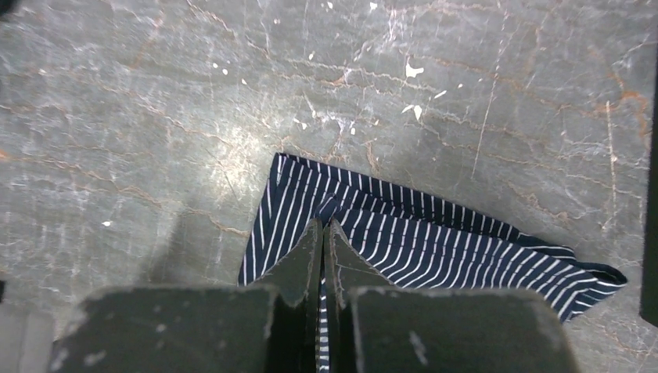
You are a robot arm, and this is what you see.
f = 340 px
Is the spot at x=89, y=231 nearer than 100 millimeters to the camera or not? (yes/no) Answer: No.
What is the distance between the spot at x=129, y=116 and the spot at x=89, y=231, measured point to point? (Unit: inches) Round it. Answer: 3 inches
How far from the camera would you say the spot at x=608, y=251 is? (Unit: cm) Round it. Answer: Its depth is about 22 centimeters.
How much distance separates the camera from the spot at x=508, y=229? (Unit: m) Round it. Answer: Approximately 0.22 meters.
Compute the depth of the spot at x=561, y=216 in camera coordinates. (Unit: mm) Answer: About 218 millimeters from the camera.
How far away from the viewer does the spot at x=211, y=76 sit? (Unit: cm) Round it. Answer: Around 22 centimeters.
